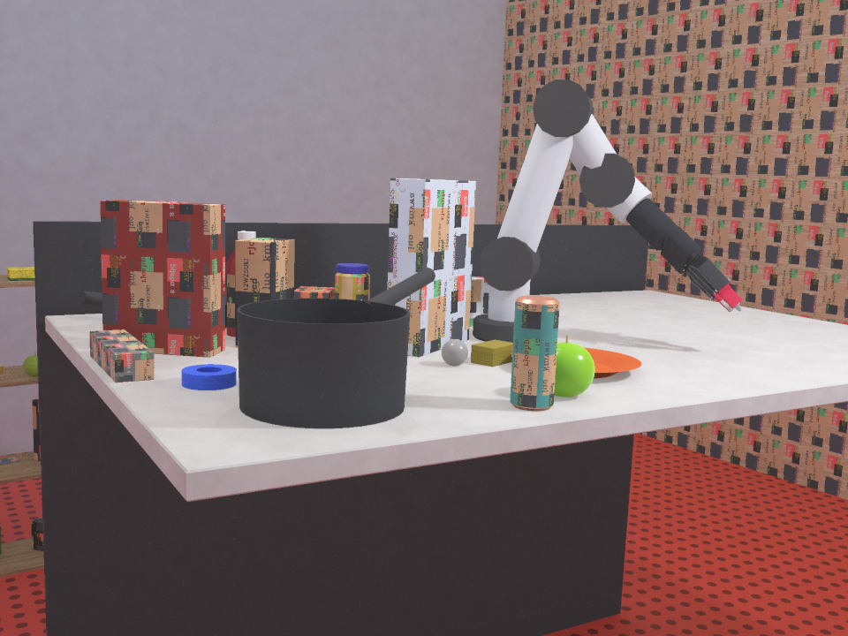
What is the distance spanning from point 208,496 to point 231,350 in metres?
0.558

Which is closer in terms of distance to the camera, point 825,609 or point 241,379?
point 241,379

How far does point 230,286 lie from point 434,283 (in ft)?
1.128

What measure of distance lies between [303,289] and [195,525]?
556 mm

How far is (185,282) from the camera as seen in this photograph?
1284 millimetres

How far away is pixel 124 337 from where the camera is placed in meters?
1.228

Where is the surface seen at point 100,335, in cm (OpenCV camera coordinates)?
(-45.5, 2.4, 124.1)

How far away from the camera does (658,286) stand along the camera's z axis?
420.7 centimetres

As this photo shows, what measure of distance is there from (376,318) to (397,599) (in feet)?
3.990

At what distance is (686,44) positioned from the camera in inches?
157.22

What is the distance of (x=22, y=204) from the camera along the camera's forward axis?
3.587m

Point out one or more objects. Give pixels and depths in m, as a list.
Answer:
- box (439, 246): 1.376 m
- ball (454, 352): 1.279 m

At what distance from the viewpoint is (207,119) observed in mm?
3996

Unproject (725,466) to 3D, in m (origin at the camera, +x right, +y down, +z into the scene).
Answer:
(1.328, 0.655, 3.888)

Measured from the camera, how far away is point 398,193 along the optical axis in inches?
52.54

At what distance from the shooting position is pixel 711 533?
3.133m

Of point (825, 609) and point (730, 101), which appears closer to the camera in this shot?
point (825, 609)

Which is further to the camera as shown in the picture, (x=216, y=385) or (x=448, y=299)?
(x=448, y=299)
